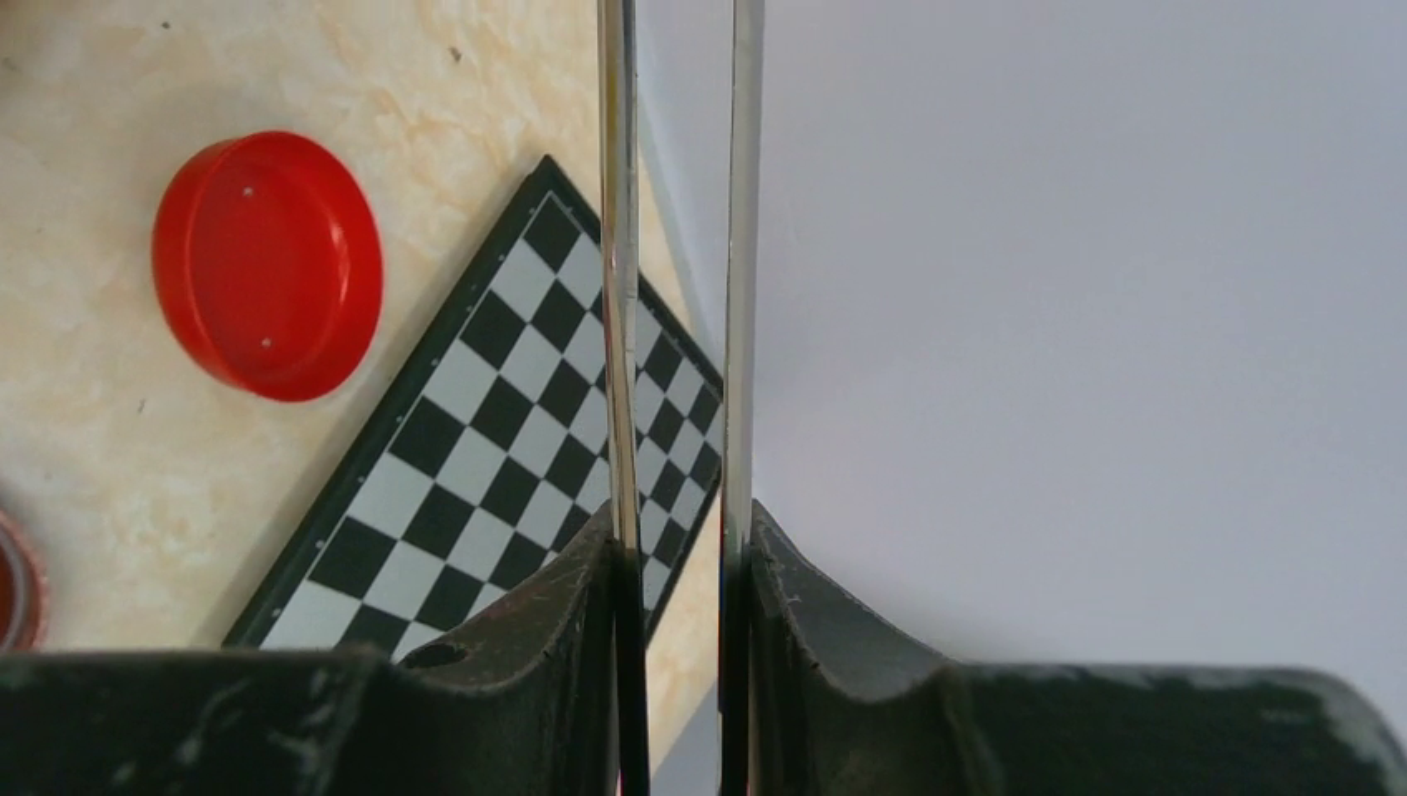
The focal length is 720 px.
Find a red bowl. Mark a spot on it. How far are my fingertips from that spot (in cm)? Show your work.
Where the fingertips would meet: pixel (684, 502), depth: about 14.9 cm
Red bowl: pixel (266, 244), depth: about 31.5 cm
Forward = object depth - fingertip depth = 31.5 - 14.9 = 16.6 cm
Right of the fingertips: about -19.0 cm
Down from the fingertips: about -9.1 cm
Straight-line distance = sqrt(forward^2 + right^2 + down^2) = sqrt(16.6^2 + (-19.0)^2 + (-9.1)^2) = 26.8 cm
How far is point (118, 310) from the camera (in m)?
0.28
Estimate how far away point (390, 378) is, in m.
0.38
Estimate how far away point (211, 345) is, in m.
0.26
